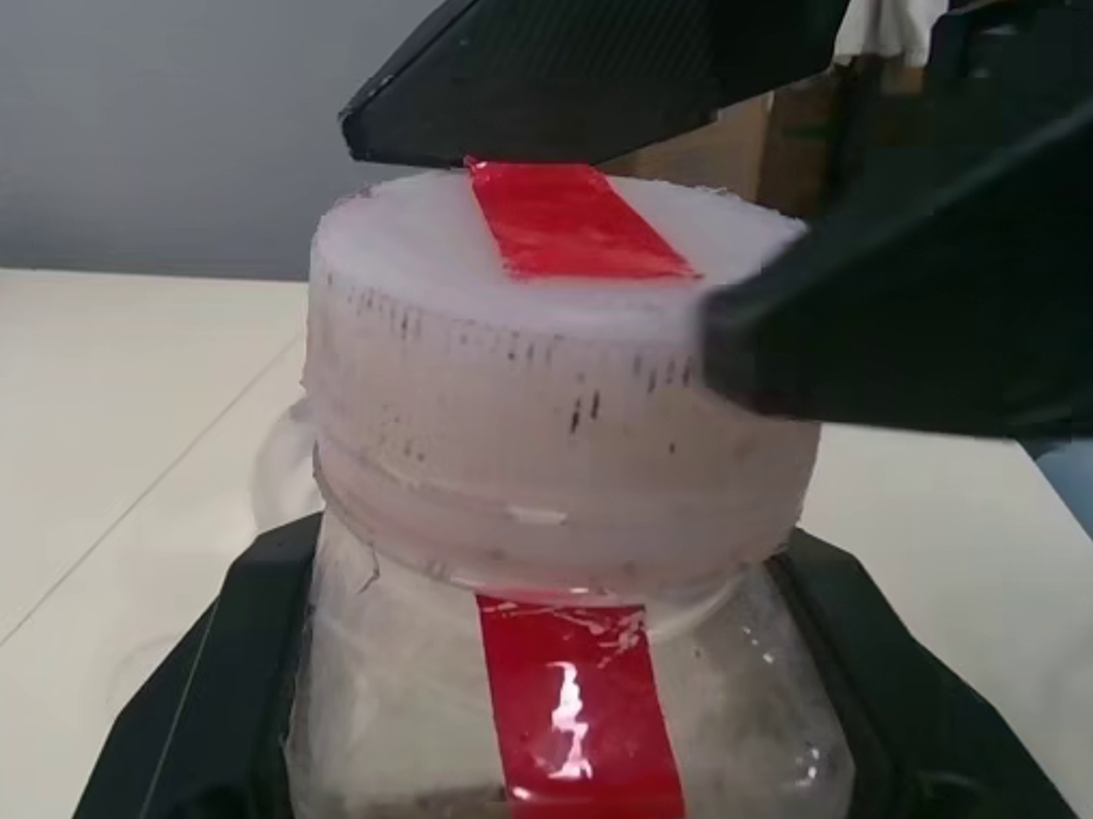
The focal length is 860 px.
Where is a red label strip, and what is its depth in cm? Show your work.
Location: (591, 774)
Edges: (508, 793), (677, 774)
Size in the image = sqrt((677 - 508)**2 + (793 - 774)**2) = 170 px
Actual size ~ 1.1 cm
Distance from the camera = focal length * actual size / size in the image = 860 * 1.1 / 170 = 5.6 cm
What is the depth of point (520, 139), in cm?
9.7
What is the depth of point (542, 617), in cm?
6.3
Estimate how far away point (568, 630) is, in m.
0.062
